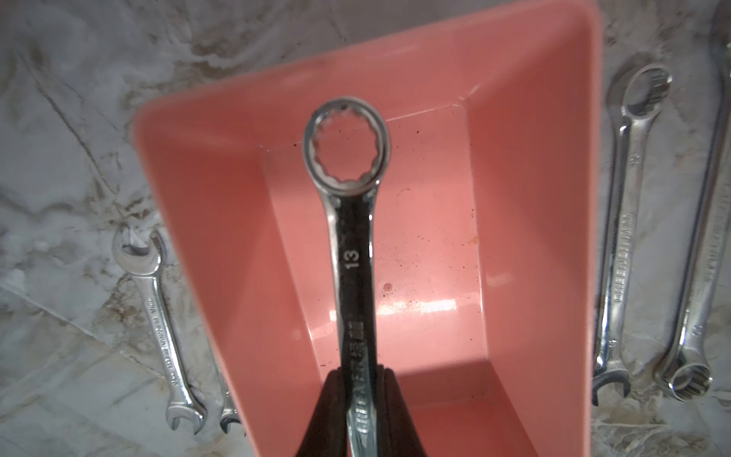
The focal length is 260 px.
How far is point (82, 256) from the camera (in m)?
0.18
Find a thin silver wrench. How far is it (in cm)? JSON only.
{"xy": [141, 261], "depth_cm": 18.5}
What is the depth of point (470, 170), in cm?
16.2
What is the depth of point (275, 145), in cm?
16.0
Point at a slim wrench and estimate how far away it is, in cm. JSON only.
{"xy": [633, 116], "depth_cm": 15.2}
